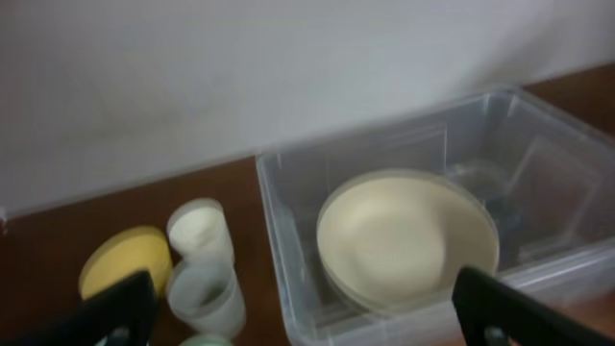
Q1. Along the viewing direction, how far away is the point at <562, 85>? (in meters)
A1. 0.695 meters from the camera.

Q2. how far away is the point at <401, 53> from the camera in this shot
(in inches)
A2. Close to 24.0 inches.

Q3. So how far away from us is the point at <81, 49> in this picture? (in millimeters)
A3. I'd say 497 millimeters.

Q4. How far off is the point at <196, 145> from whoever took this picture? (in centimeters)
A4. 63.3 centimeters from the camera.

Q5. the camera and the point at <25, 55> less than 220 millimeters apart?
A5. Nope

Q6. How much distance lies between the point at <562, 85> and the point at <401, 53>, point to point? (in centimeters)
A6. Looks like 40.1 centimeters.

